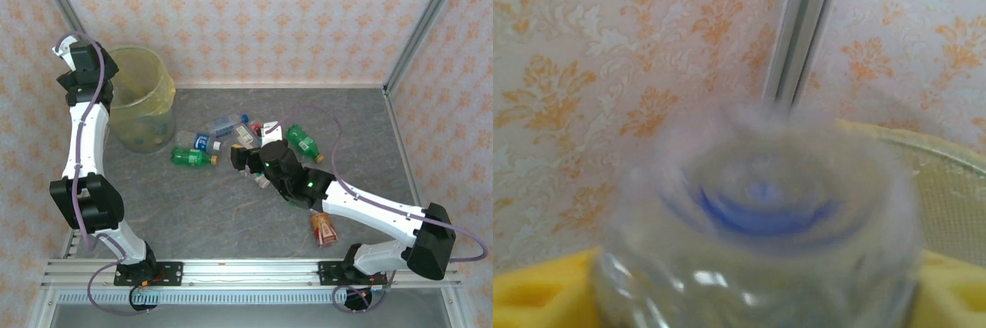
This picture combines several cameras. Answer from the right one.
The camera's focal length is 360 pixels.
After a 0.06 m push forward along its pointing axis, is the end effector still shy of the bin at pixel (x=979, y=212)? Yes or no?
yes
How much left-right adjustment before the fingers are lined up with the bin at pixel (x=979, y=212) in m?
right by 0.137 m
